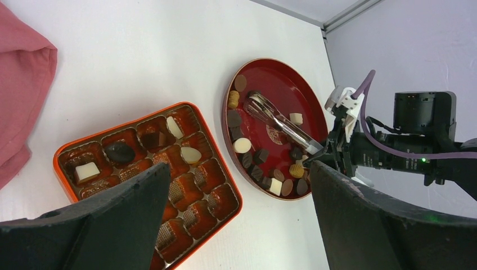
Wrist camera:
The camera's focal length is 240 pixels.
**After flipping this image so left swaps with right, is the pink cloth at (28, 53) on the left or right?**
Right

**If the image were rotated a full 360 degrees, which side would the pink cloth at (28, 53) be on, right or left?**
Left

